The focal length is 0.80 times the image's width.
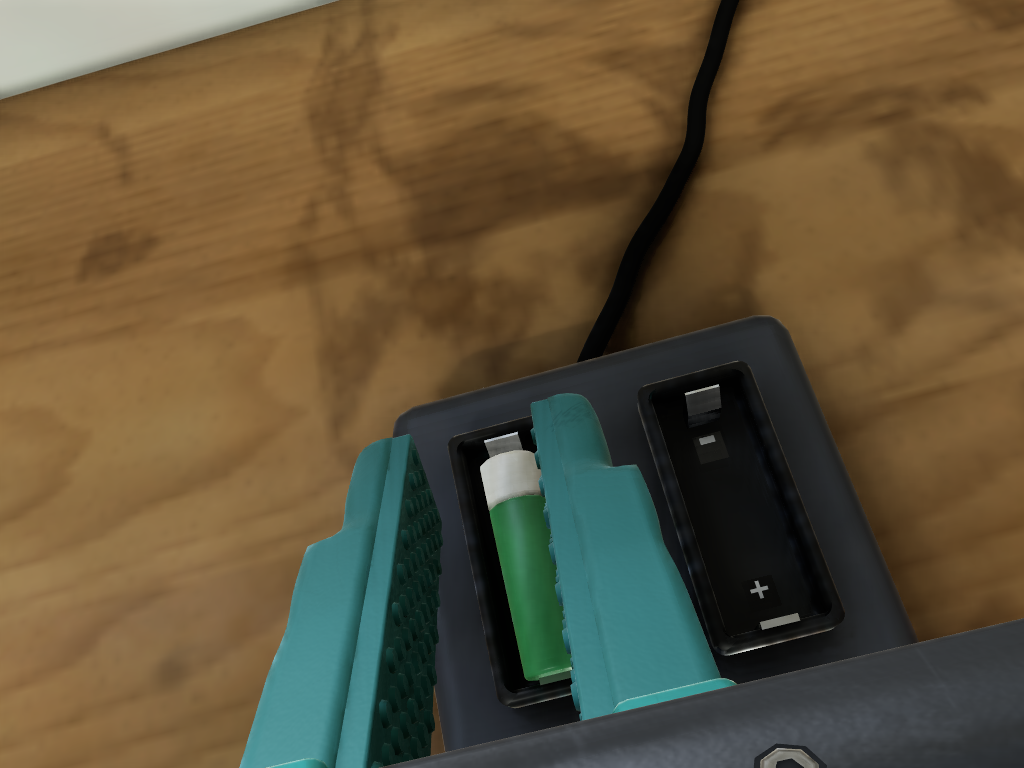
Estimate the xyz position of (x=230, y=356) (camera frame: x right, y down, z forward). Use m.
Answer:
(-0.091, -0.009, 0.269)

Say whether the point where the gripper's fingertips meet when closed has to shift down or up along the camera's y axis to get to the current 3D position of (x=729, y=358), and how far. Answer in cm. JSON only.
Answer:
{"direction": "up", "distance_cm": 2.1}

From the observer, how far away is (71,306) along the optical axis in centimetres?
28.7

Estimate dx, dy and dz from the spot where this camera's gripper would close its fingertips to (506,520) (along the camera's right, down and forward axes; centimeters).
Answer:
(0.4, 1.6, 3.3)

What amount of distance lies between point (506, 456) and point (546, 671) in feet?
0.16

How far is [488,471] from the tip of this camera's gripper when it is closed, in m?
0.04

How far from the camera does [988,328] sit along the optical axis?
234 millimetres

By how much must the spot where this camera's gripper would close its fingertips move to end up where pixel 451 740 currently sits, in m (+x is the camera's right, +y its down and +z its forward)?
(-0.009, 0.066, 0.035)

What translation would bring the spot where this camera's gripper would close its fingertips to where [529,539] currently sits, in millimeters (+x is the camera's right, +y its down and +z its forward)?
(9, 20, 30)

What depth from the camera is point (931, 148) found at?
26.0 centimetres

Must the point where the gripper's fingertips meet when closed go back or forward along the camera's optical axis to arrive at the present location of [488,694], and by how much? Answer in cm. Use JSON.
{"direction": "forward", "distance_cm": 3.6}

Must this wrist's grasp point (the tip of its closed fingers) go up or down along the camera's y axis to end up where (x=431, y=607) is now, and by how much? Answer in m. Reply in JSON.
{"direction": "down", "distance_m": 0.019}

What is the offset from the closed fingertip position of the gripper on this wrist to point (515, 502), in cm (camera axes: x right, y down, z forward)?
(0.6, 1.2, 3.4)

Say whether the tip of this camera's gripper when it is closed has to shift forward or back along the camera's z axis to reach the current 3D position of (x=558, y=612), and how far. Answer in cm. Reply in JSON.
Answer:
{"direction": "forward", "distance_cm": 2.4}

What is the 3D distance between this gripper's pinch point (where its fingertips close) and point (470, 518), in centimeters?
4.6

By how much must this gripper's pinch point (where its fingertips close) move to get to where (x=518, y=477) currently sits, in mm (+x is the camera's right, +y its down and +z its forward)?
(6, 7, 36)

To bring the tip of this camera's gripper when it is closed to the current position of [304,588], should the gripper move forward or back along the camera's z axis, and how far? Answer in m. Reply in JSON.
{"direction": "back", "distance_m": 0.041}

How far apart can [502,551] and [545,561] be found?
10mm

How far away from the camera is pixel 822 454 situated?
199 millimetres
